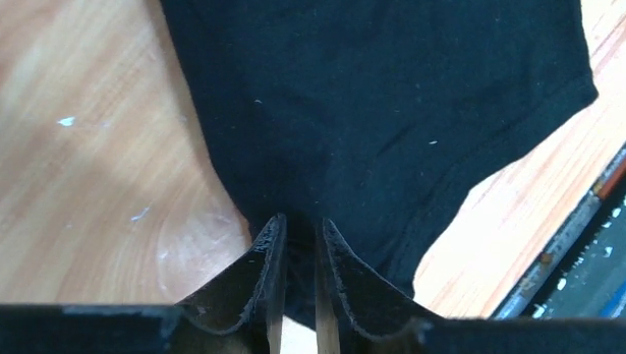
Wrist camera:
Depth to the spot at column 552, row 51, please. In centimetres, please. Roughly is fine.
About 22 cm.
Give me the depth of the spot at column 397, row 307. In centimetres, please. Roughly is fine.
About 8 cm.
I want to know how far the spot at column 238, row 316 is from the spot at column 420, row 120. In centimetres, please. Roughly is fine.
About 14 cm.
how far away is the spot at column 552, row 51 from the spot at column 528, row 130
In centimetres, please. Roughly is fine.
About 4 cm.
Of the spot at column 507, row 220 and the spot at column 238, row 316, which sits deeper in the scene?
The spot at column 507, row 220.
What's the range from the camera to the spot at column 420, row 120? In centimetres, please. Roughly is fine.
About 19 cm.
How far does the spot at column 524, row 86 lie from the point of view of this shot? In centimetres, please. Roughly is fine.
About 21 cm.
